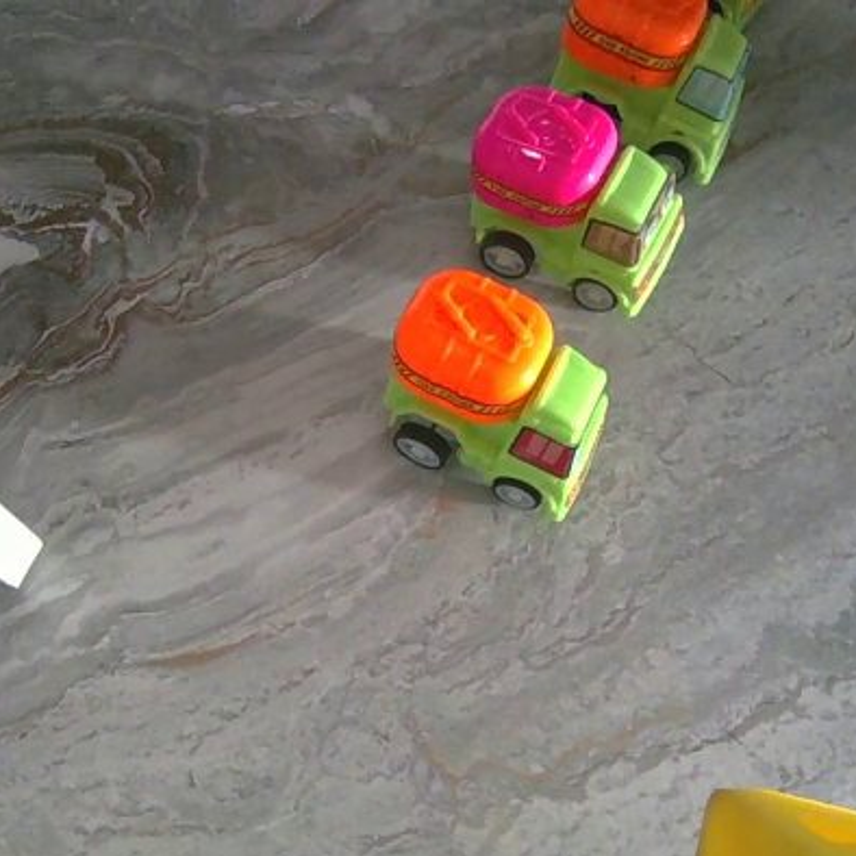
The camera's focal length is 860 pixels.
With respect to the image's vertical axis, is the magenta-topped truck at pixel (572, 198) displaced down or up from the orange-topped truck at pixel (496, 389)? Answer: Up.
which way would the magenta-topped truck at pixel (572, 198) have to go, left or right, to be in the middle of the frame horizontally? Answer: Left.
